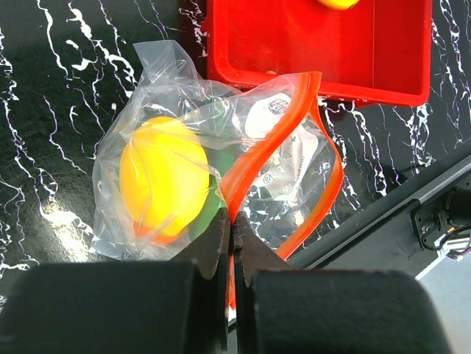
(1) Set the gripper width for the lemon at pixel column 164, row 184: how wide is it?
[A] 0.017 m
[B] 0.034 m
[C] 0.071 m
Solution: [C] 0.071 m
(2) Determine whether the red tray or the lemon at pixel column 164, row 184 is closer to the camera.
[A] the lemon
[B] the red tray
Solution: [A] the lemon
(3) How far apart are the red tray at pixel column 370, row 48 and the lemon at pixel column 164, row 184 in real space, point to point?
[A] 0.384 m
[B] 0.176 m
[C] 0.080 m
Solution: [A] 0.384 m
